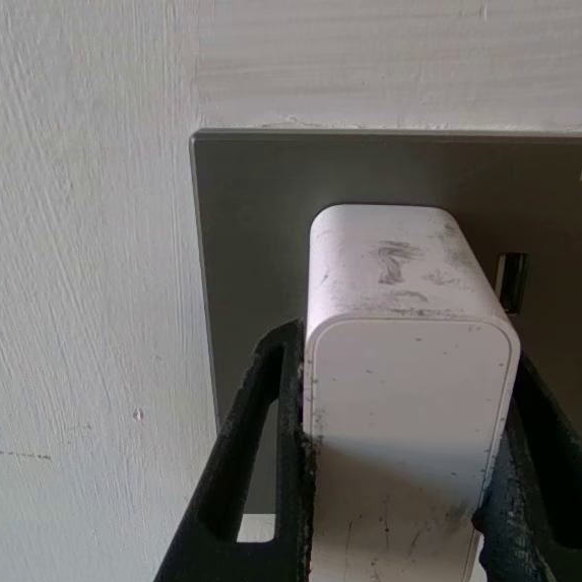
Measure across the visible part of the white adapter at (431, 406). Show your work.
Real size ≈ 2.8 cm
Endpoints: (303, 400), (506, 411)
Apparent size = sqrt((506 - 303)^2 + (411 - 400)^2) = 203 px
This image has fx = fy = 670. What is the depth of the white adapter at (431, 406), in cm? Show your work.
Depth = focal length * real size / apparent size = 670 * 2.8 / 203 = 9.2 cm
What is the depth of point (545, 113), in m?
0.127
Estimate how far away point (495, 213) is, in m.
0.124
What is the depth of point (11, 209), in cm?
13.5
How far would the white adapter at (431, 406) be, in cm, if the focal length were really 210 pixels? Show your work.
Depth = focal length * real size / apparent size = 210 * 2.8 / 203 = 2.9 cm
